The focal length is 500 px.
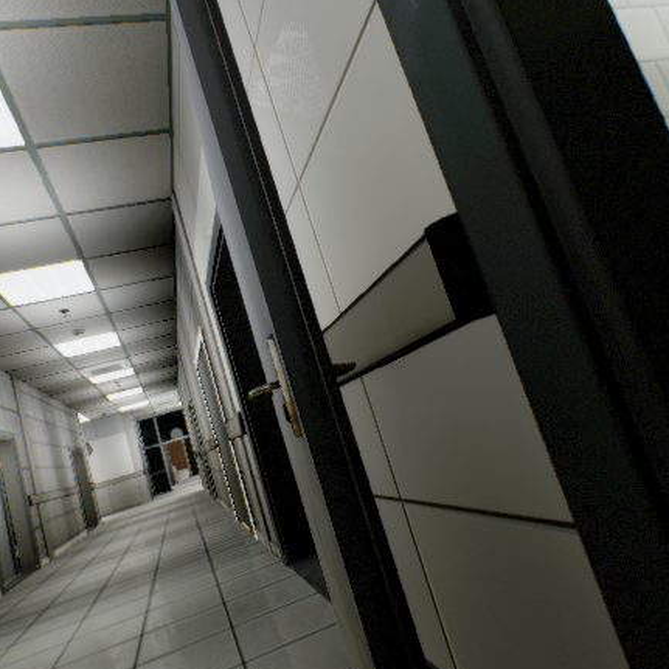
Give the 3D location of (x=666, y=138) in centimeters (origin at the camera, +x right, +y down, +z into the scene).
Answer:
(46, -27, 74)

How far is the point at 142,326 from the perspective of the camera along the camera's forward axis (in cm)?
816

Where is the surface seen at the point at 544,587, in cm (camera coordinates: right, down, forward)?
(37, 46, 92)

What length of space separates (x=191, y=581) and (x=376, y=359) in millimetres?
3397

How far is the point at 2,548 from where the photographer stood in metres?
7.26

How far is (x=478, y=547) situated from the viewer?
109 cm

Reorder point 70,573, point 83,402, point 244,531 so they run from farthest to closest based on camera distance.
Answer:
1. point 83,402
2. point 70,573
3. point 244,531

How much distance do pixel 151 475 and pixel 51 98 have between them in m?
19.5

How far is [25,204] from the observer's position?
394 centimetres

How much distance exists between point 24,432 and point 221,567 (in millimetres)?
6320

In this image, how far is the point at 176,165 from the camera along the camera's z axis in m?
4.03

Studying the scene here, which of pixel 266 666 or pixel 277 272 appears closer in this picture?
pixel 277 272

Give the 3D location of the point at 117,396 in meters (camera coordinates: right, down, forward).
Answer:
(-6.26, 1.79, 13.76)

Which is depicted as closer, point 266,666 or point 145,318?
point 266,666

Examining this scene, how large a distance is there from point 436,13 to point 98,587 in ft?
17.7

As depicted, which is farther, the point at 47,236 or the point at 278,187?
the point at 47,236

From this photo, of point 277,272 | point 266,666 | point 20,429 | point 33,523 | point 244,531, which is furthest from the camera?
point 20,429

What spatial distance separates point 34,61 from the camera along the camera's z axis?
2.74m

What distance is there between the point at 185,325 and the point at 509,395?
21.8ft

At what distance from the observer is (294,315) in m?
0.98

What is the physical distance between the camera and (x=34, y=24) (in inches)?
100

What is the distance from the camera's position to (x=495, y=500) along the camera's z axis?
0.99 meters

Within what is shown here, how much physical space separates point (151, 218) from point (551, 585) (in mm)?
4792
